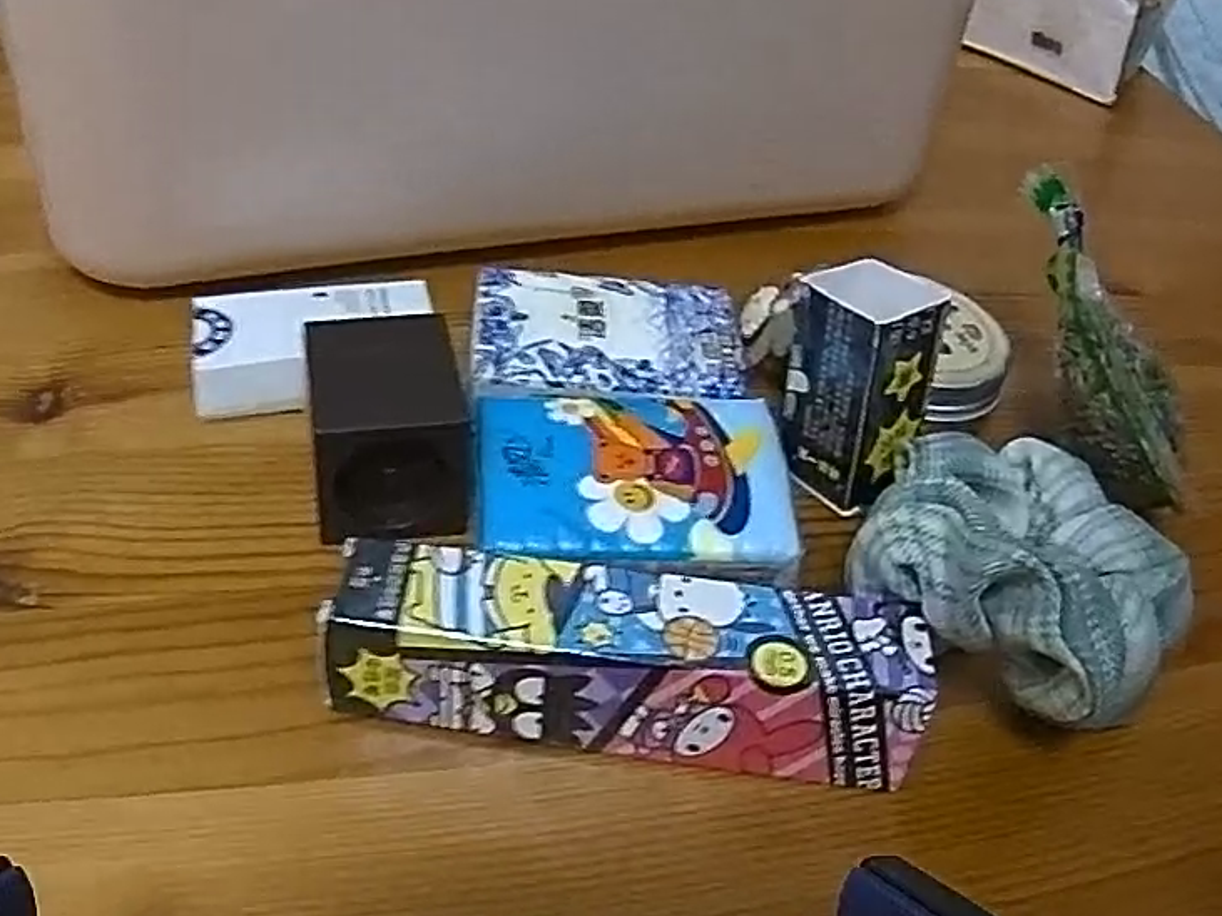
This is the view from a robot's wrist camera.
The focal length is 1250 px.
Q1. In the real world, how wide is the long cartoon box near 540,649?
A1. about 3.4 cm

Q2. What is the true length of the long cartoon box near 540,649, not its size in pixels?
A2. about 11.1 cm

